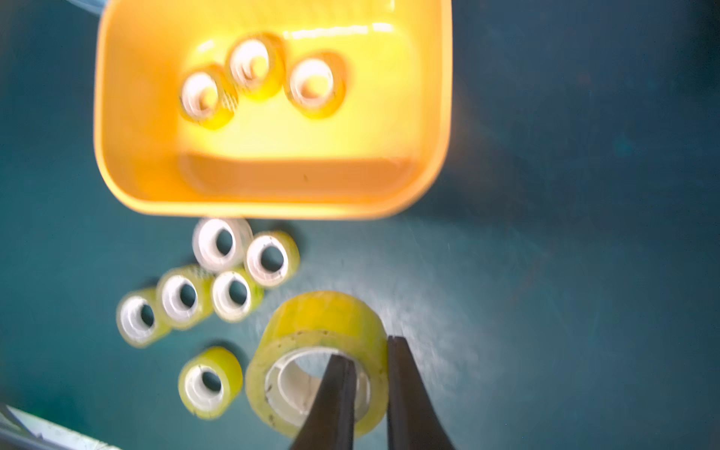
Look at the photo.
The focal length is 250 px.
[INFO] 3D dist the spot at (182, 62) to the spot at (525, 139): 30.1 cm
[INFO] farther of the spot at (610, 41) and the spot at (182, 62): the spot at (182, 62)
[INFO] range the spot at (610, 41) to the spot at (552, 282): 17.8 cm
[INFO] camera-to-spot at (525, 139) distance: 19.9 cm
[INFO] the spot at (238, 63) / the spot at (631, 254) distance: 34.1 cm
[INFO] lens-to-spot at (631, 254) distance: 18.7 cm
